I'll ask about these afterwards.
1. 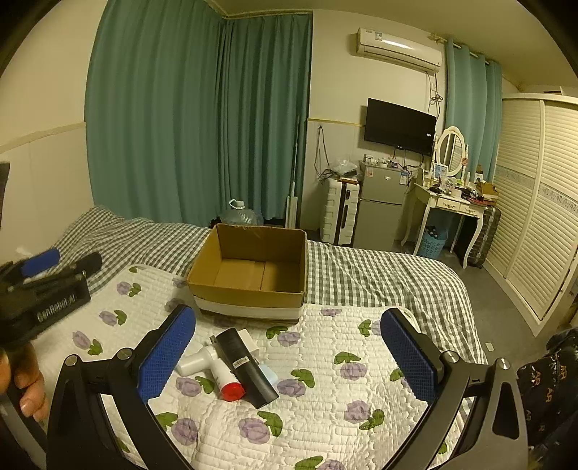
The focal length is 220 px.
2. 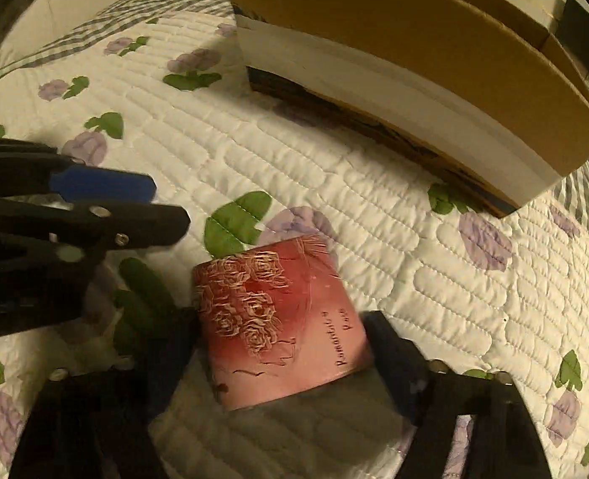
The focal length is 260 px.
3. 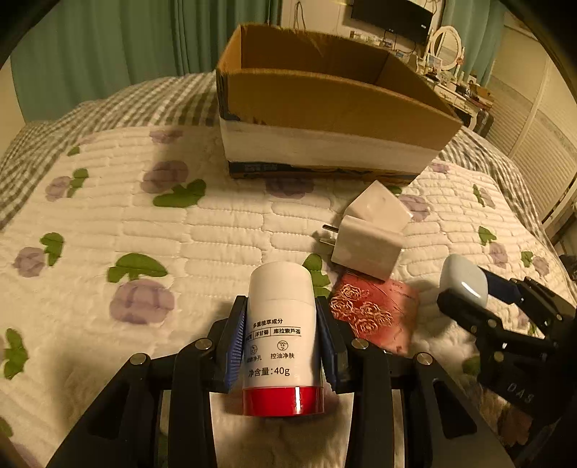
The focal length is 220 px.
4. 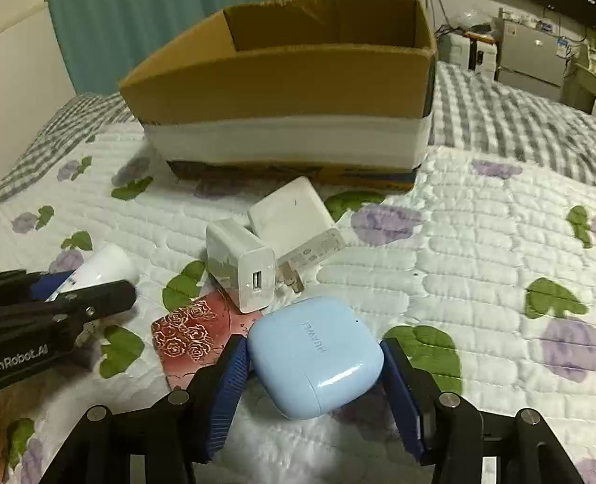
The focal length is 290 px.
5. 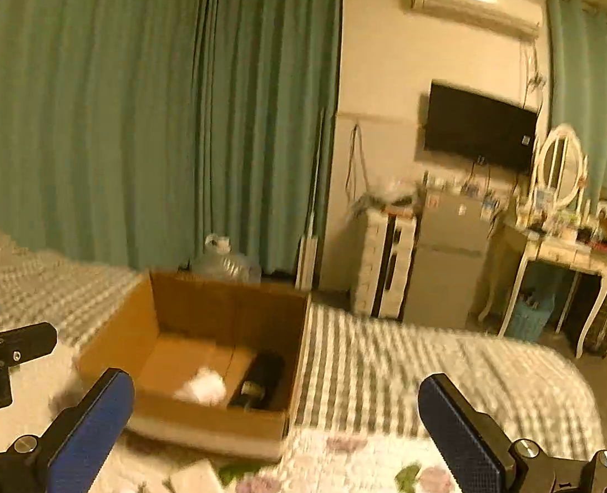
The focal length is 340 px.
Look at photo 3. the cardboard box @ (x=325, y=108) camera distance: 126 millimetres
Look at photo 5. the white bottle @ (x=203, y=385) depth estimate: 353 millimetres
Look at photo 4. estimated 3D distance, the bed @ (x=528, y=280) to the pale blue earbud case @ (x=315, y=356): 132 millimetres
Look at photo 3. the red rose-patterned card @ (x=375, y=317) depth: 146 millimetres
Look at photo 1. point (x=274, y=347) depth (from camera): 394 millimetres
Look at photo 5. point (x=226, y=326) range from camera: 449 millimetres
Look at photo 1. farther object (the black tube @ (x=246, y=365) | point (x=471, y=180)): Point (x=471, y=180)
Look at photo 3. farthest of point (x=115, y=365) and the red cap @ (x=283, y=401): Point (x=115, y=365)
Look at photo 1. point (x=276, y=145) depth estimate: 2125 millimetres
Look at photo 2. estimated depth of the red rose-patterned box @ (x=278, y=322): 102 millimetres
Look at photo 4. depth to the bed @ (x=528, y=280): 129 millimetres
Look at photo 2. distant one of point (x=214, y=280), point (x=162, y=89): Point (x=162, y=89)
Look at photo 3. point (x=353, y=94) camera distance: 115 millimetres
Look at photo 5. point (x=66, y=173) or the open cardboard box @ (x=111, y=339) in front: The open cardboard box @ (x=111, y=339)
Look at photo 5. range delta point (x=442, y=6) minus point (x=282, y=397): 1196 millimetres
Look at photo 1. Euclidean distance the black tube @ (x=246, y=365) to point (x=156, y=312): 251 millimetres
